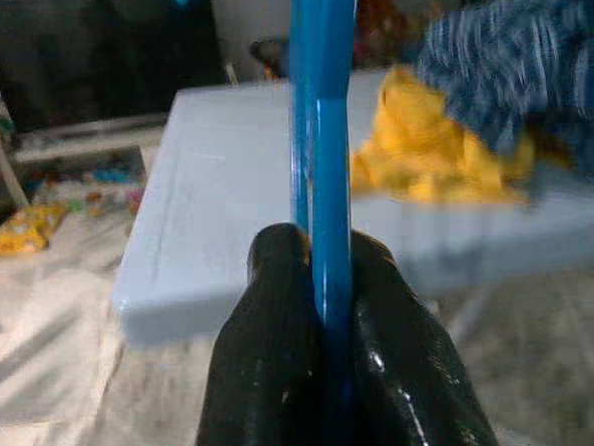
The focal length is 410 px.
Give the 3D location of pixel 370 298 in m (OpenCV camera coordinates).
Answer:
(0.012, 0.012, 0.067)

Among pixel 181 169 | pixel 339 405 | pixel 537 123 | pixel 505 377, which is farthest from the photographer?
pixel 505 377

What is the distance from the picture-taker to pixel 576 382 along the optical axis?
988mm

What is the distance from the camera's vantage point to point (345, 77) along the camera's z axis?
2.98 inches

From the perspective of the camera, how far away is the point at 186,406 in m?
1.013

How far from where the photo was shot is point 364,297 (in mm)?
68

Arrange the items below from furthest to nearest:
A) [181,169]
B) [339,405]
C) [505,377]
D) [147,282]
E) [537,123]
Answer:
[505,377], [181,169], [537,123], [147,282], [339,405]

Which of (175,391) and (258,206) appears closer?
(258,206)

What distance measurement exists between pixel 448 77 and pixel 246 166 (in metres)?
0.238

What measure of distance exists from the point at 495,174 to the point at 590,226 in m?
0.081

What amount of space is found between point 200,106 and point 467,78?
540 mm

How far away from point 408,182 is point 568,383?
925 mm

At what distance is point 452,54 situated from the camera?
0.406 meters

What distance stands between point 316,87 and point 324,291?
3.8 centimetres

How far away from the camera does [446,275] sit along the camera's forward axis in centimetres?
30.7

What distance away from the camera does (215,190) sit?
43.0 cm

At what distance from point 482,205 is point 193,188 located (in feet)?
0.943

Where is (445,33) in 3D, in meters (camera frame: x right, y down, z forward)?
(0.157, -0.200, 0.427)

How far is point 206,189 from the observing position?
435 millimetres

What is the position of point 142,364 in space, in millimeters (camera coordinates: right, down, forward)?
(-438, 401, 1146)

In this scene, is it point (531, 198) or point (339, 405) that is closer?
point (339, 405)

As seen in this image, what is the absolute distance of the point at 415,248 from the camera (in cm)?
31.1

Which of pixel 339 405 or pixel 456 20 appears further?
pixel 456 20
